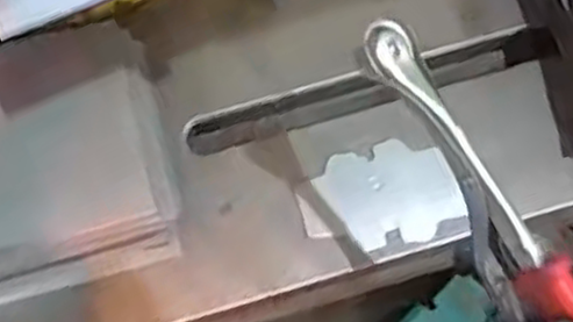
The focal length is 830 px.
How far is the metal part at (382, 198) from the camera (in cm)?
55.7
